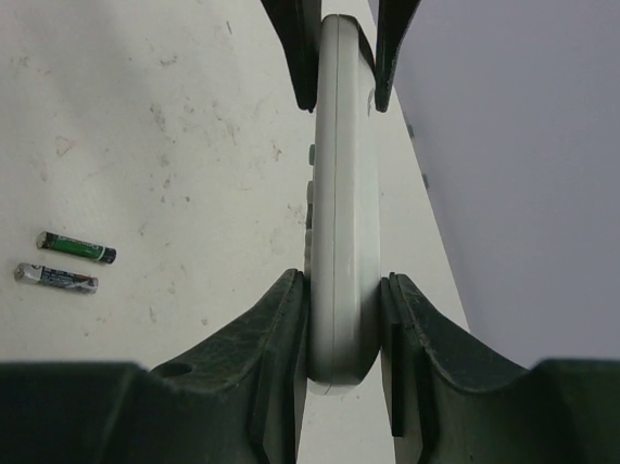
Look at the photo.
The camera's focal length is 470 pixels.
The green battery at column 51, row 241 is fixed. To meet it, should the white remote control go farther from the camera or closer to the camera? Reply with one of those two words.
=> farther
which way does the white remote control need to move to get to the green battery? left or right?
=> left
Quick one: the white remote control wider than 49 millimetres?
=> no
